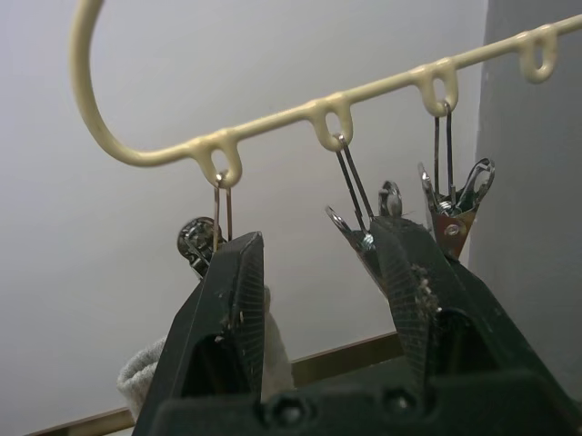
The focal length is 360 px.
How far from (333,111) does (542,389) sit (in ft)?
0.37

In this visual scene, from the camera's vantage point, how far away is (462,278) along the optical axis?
0.07 metres

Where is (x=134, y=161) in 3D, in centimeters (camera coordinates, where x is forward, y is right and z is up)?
(14.8, -6.7, 2.3)

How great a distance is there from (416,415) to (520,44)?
0.506 feet

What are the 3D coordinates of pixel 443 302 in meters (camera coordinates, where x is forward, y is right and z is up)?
(0.065, 0.027, -0.016)

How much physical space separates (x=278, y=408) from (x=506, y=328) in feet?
0.14

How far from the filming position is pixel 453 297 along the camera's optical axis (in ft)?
0.21

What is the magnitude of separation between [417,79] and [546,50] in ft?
0.19

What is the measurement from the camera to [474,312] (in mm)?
63

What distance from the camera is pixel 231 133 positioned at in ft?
0.45

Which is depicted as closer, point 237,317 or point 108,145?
point 237,317

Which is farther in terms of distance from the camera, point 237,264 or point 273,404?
point 237,264

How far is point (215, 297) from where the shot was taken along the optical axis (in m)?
0.07

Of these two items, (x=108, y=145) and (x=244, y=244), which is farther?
(x=108, y=145)

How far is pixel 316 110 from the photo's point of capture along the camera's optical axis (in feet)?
0.45

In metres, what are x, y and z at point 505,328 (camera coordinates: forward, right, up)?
(0.063, 0.037, -0.020)

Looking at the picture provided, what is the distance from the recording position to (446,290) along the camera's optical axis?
0.07 metres

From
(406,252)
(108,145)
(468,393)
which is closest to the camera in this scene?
(468,393)

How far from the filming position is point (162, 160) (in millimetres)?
137

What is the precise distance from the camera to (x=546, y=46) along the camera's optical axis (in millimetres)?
149

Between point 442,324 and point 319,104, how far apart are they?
0.10m

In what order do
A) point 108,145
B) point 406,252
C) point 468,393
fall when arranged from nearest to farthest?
point 468,393 → point 406,252 → point 108,145

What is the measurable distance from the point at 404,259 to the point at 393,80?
0.331 feet
